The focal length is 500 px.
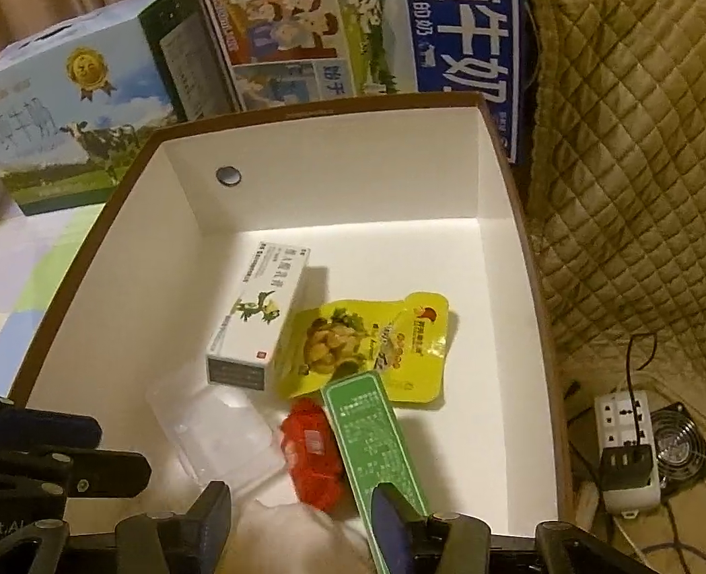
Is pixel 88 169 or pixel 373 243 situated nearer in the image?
pixel 373 243

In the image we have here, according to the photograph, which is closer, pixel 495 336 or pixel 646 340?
pixel 495 336

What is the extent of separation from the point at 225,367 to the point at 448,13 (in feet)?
1.06

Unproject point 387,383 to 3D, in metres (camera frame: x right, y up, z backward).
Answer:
(0.022, -0.059, -0.306)

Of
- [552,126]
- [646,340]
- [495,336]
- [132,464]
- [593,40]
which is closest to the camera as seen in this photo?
[132,464]

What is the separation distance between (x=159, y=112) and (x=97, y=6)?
3.597ft

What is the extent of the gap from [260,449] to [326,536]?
97 millimetres

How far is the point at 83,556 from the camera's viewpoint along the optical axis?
72mm

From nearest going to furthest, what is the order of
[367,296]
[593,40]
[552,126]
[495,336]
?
[495,336]
[367,296]
[593,40]
[552,126]

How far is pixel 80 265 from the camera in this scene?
26.9cm

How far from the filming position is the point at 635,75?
410 mm

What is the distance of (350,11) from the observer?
387mm

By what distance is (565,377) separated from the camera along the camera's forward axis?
65.9 centimetres

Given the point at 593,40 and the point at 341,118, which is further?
the point at 593,40

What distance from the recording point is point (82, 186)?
50.7 cm

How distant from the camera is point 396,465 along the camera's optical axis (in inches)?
8.57

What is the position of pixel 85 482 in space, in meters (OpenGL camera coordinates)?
(-0.096, -0.068, -0.153)

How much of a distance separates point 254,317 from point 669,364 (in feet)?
2.04

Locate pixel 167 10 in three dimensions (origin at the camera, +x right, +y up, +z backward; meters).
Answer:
(-0.162, 0.269, -0.402)

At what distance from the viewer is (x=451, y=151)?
0.36 meters

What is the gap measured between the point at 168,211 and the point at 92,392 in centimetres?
16.6

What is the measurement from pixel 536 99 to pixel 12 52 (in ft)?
1.81

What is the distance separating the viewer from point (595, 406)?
1.872ft
